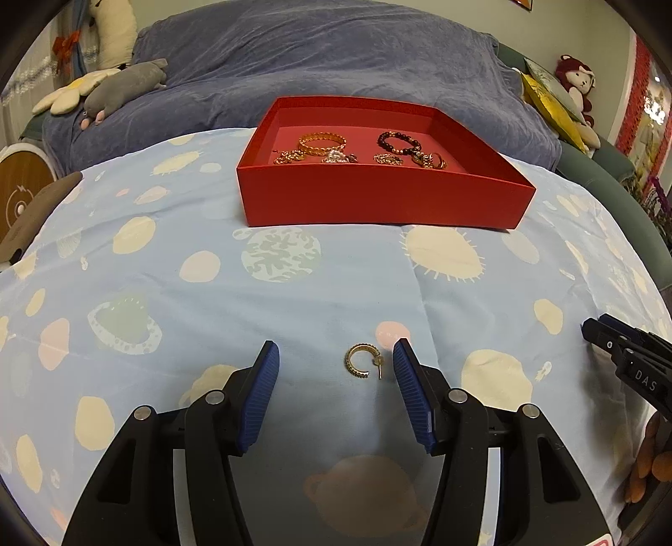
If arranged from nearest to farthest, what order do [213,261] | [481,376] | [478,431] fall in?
1. [478,431]
2. [481,376]
3. [213,261]

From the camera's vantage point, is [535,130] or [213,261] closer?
[213,261]

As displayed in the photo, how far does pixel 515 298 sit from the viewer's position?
16.1 cm

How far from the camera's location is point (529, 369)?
0.125 m

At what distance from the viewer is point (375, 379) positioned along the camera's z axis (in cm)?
12.1

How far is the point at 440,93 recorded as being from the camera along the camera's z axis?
0.725m

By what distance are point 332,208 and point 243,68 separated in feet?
3.608

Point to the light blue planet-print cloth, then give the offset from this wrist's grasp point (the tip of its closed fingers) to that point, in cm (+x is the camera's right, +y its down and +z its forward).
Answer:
(168, 294), offset (-10.7, -2.7, 1.0)

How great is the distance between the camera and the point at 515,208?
18.5 cm

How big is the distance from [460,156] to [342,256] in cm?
24.2

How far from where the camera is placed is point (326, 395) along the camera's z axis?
115 mm

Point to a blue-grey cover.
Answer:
(336, 54)

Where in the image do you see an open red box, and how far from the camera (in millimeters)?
(377, 202), 179 millimeters

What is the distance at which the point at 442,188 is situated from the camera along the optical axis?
17.0 cm

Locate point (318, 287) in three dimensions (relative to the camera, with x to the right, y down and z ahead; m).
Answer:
(-0.011, 0.003, 0.154)

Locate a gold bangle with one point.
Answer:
(322, 140)

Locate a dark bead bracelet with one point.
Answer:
(399,140)

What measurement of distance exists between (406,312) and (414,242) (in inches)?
2.48

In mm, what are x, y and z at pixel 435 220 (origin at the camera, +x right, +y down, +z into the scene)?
(79, -50, 195)

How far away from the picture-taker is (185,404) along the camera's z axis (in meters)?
0.102

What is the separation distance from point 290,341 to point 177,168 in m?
0.258

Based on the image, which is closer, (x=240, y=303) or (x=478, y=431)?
(x=478, y=431)
